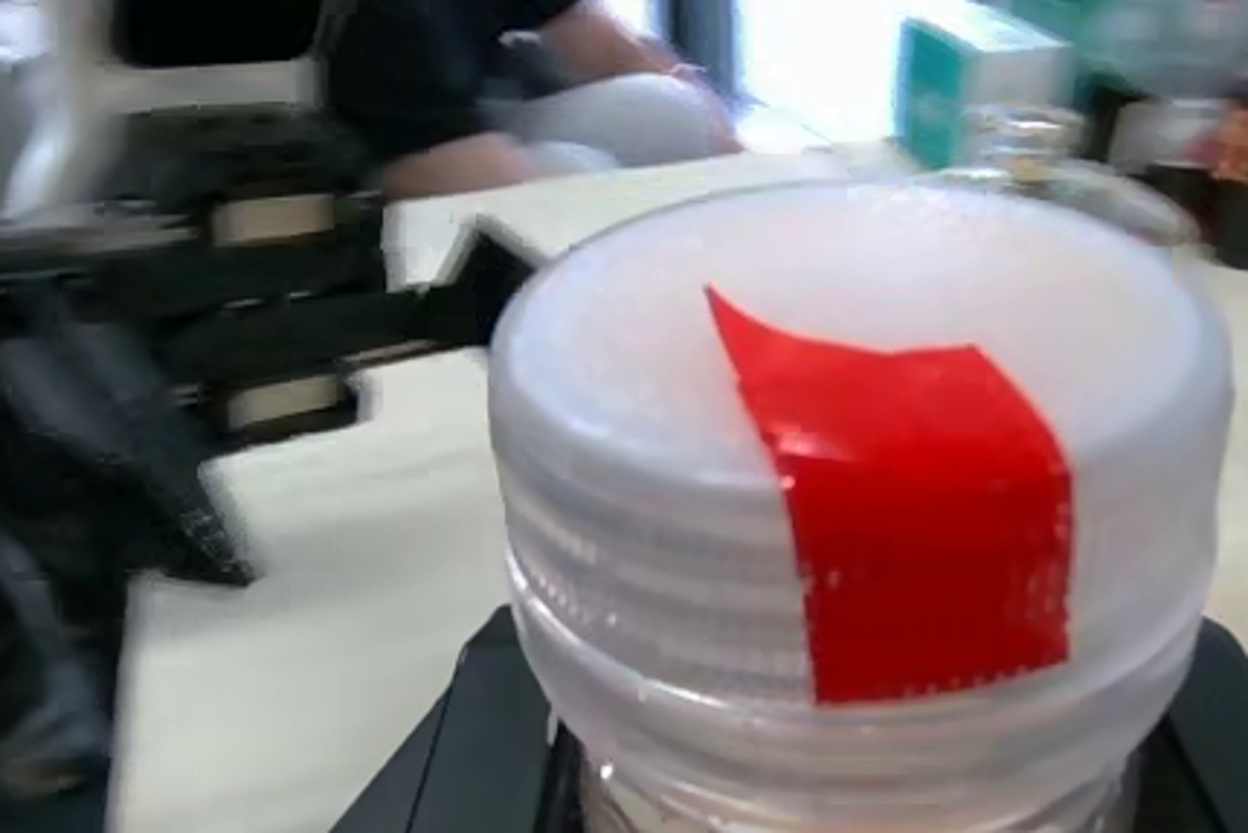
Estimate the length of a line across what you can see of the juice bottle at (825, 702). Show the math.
Actual size ≈ 3.4 cm
Endpoints: (552, 702), (1168, 702)
Size in the image = 1168 − 552 = 616 px
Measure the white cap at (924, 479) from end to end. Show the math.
Actual size ≈ 3.7 cm
Endpoints: (505, 495), (1219, 469)
Size in the image = √((1219 − 505)² + (495 − 469)²) = 714 px
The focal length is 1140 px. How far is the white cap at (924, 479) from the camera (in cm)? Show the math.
Depth = focal length × actual size ÷ size in the image = 1140 × 3.7 ÷ 714 = 5.9 cm
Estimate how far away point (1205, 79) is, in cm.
53.0
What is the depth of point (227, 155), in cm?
18.5
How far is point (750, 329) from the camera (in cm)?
6.2
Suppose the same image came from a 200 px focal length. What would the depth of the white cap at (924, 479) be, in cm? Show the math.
Depth = focal length × actual size ÷ size in the image = 200 × 3.7 ÷ 714 = 1.0 cm
